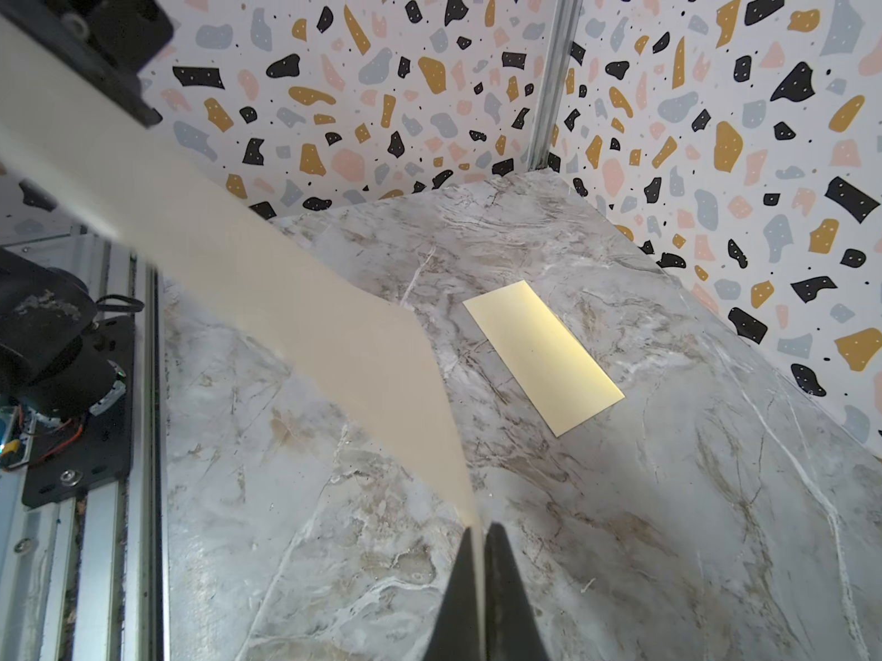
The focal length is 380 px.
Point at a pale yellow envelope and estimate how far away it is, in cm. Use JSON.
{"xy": [568, 386], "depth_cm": 46.4}
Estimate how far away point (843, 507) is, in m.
0.406
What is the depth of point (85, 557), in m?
0.304
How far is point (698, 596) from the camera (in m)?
0.336
